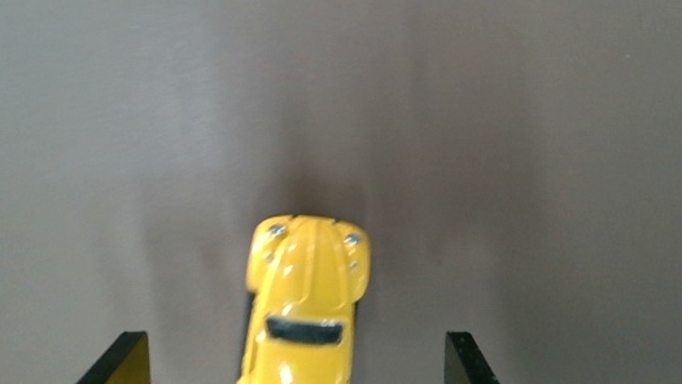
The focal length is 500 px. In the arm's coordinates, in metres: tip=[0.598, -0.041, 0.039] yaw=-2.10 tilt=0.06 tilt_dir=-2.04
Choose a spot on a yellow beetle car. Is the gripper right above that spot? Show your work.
Yellow beetle car: at (306, 260)
Where the gripper would land: (298, 328)
Gap right in the picture ≈ 0.004 m
Gap up in the picture ≈ 0.022 m
Picture right, in the arm's axes = (cos(yaw), sin(yaw)) = (cos(-2.10), sin(-2.10)) = (-0.505, -0.863)
Picture up, in the arm's axes = (-sin(yaw), cos(yaw)) = (0.863, -0.505)
Move = gap right × picture right + gap up × picture up = 0.004 × (-0.505, -0.863) + 0.022 × (0.863, -0.505) = (0.017, -0.015) m
Target = tip + move = (0.598, -0.041) + (0.017, -0.015) = (0.615, -0.056) m
Length of the move = √(0.017² + (-0.015)²) = 0.023 m
Lined up (within 0.02 m)? 0.023 ≥ 0.02, so no
